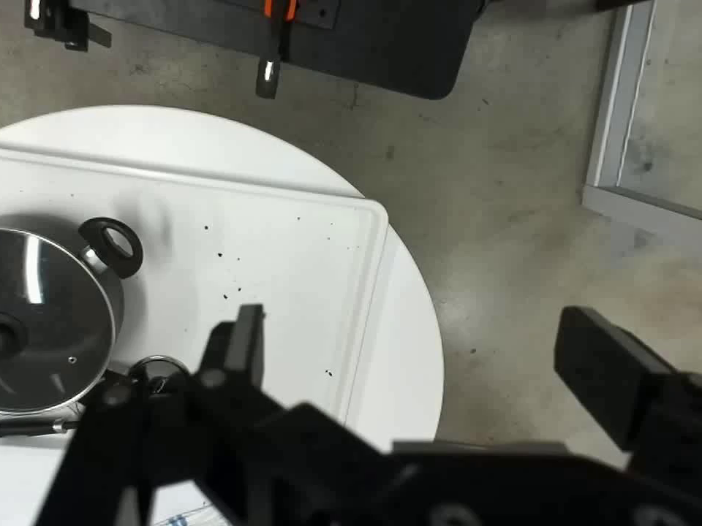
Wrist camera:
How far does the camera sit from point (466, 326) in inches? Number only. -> 61
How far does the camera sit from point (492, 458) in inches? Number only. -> 4
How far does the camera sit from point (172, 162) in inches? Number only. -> 27
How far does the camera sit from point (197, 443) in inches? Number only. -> 4
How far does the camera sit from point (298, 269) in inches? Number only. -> 30
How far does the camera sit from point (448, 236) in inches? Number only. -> 58
